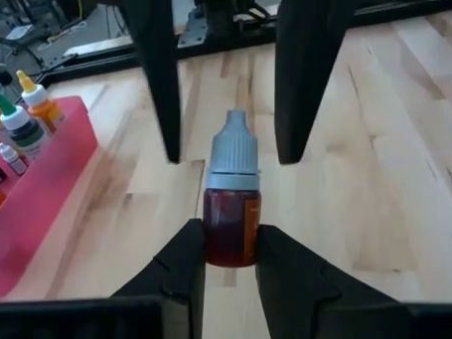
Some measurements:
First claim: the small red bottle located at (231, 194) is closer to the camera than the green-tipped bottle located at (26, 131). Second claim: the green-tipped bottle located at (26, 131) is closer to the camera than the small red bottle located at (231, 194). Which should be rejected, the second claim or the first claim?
the second claim
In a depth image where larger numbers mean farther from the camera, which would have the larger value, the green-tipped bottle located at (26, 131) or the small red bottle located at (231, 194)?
the green-tipped bottle
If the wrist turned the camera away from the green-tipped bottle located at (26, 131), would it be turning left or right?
right
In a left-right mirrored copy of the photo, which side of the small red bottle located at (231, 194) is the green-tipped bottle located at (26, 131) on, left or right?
right
